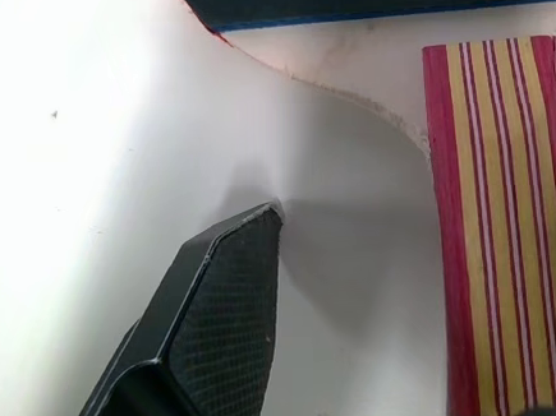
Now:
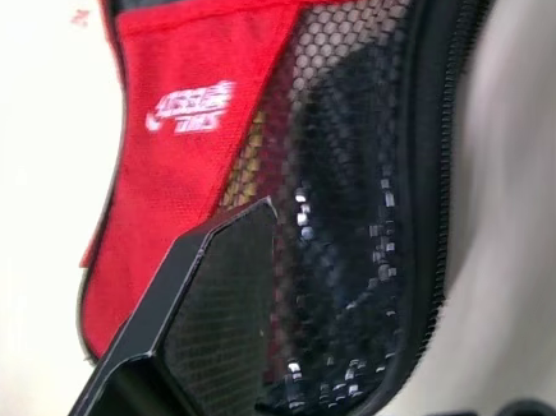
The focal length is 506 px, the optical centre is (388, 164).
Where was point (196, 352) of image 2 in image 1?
on the gripper
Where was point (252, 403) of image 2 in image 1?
on the gripper
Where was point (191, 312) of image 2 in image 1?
on the gripper
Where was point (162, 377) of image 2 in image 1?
on the gripper
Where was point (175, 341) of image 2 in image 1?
on the gripper
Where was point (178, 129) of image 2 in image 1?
out of view
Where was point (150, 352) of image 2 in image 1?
on the gripper
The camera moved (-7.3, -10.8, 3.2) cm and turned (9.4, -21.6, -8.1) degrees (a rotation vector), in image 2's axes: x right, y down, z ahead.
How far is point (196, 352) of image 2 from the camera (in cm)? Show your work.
Match in image 1: it moves with the camera, so can't triangulate
Depth by eye ≈ 6.7 cm
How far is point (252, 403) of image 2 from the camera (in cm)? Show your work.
Match in image 1: it moves with the camera, so can't triangulate
Depth by eye ≈ 7.7 cm
